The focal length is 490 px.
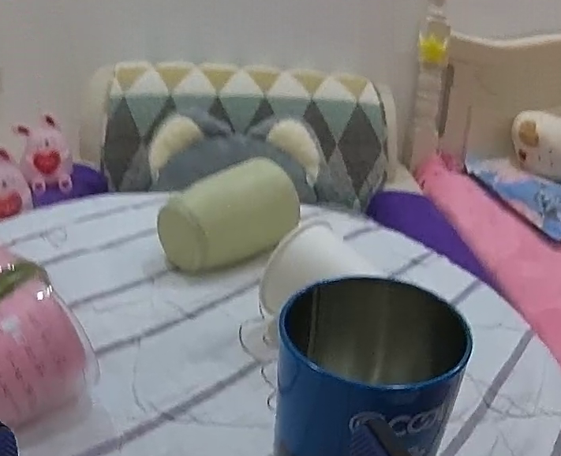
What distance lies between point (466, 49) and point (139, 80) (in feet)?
2.792

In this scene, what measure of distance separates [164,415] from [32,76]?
128.8cm

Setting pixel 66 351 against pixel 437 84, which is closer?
pixel 66 351

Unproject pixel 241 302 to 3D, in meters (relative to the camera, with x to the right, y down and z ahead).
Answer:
(-0.028, 0.055, 0.356)

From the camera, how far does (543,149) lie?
107.8cm

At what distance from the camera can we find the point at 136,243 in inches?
16.77

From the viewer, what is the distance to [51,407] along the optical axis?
22.0 cm

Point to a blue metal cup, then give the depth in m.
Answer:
(357,407), 0.133 m

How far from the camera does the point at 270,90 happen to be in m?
1.135

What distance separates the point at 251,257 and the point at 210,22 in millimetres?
975

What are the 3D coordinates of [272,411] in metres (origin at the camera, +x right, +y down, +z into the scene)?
(-0.002, 0.102, 0.259)

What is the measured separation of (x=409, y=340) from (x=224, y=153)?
849 millimetres

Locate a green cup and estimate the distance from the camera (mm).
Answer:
(231,226), 380 mm

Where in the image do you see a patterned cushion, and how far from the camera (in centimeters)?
(247, 123), 109.8 centimeters

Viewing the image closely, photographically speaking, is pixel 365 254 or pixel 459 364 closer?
pixel 459 364

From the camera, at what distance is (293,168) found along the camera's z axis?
1.013 metres

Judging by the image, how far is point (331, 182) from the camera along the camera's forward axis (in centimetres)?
107.3

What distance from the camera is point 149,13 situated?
1176 millimetres

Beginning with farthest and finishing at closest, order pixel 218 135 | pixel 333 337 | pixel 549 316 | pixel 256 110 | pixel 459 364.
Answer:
pixel 256 110
pixel 218 135
pixel 549 316
pixel 333 337
pixel 459 364

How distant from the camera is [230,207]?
0.382 metres
